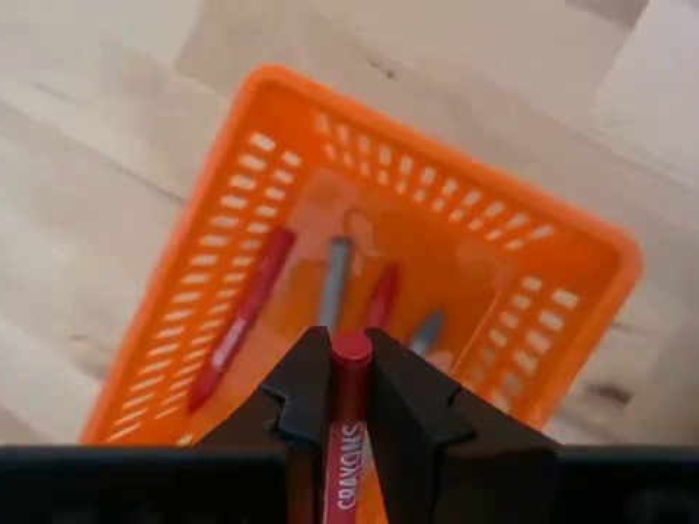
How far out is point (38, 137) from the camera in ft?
0.663

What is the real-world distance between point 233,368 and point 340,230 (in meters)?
0.073

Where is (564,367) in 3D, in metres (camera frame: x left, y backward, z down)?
(-0.053, -0.121, 0.026)

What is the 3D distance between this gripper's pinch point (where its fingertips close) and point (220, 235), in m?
0.067

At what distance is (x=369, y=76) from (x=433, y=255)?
72 mm

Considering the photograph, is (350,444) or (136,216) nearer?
(350,444)

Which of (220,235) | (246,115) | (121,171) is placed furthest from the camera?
(121,171)

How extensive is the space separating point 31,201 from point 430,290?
18.3 cm

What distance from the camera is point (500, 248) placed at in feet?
0.571

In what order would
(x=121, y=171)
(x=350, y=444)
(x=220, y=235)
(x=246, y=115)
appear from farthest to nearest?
(x=121, y=171), (x=220, y=235), (x=246, y=115), (x=350, y=444)

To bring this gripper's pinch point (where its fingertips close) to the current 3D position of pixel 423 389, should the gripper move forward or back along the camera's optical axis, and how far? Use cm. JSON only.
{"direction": "back", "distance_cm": 3.4}

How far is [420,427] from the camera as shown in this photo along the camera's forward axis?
6.8 centimetres

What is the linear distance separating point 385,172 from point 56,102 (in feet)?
0.506

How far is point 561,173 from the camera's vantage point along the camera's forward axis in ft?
0.572

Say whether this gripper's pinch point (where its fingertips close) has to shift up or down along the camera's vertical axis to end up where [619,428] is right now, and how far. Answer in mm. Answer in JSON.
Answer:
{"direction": "down", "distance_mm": 40}

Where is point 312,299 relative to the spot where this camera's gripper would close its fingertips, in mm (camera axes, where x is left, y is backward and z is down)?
(15, -77, -5)

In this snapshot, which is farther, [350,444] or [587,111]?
[587,111]

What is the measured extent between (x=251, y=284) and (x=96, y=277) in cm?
7.6

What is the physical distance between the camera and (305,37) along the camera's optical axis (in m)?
0.184

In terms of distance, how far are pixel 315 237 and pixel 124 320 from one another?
9.5cm

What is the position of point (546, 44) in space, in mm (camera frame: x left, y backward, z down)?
(-69, -173, -77)

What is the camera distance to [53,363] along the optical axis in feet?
0.679

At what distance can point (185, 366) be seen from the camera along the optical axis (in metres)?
0.176

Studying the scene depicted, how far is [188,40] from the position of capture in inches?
7.50

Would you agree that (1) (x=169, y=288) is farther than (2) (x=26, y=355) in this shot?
No

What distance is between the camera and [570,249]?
0.133m

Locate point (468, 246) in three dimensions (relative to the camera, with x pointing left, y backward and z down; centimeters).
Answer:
(-4.3, -17.8, -0.6)
